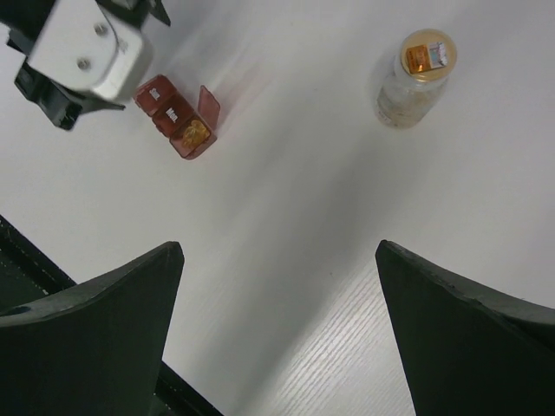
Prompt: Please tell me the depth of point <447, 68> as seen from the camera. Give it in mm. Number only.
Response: 229

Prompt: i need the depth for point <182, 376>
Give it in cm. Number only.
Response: 34.0

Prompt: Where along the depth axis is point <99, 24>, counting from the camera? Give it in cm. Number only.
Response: 16.9

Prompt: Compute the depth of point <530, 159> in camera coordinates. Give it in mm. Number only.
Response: 305

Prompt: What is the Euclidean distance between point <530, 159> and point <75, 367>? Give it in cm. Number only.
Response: 36.6

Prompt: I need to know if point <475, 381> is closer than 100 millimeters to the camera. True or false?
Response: True.

